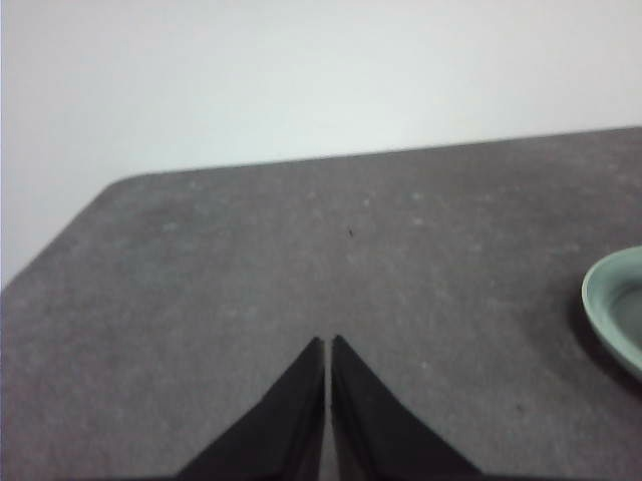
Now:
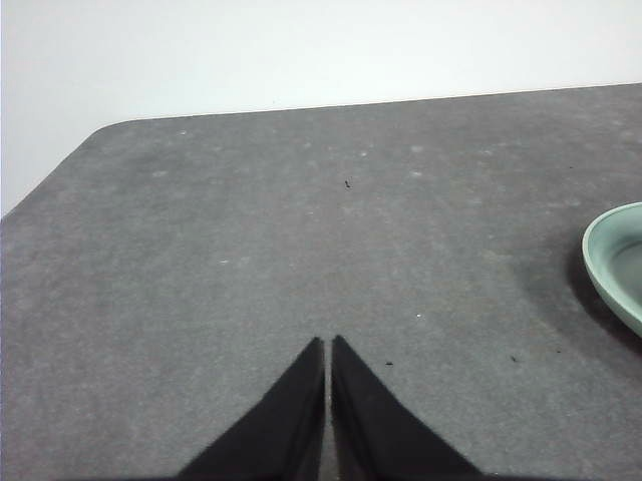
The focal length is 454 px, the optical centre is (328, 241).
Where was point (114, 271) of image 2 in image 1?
[126, 324]
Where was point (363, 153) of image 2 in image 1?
[366, 202]
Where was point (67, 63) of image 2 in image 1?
[83, 123]
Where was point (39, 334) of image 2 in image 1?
[52, 390]
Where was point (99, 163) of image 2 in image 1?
[112, 217]
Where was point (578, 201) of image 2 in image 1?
[577, 247]
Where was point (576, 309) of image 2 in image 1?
[579, 356]
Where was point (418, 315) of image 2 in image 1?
[424, 364]
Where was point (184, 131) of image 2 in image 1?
[192, 184]
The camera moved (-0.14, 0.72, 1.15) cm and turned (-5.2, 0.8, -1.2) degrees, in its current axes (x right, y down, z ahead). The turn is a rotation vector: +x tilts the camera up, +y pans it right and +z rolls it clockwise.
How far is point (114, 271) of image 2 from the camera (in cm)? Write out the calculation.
In image 1: (126, 324)
Lens distortion: small
With the camera's turn undone = (126, 324) rotated by (5.2, -0.8, 1.2) degrees = (120, 278)
Disparity in y = 278 − 271 = 7 px, too small to triangulate
Estimated depth ≈ 36.0 cm
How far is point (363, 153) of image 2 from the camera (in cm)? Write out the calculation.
In image 1: (366, 202)
Lens distortion: small
With the camera's turn undone = (366, 202) rotated by (5.2, -0.8, 1.2) degrees = (361, 161)
Disparity in y = 161 − 153 = 8 px, too small to triangulate
Estimated depth ≈ 54.0 cm
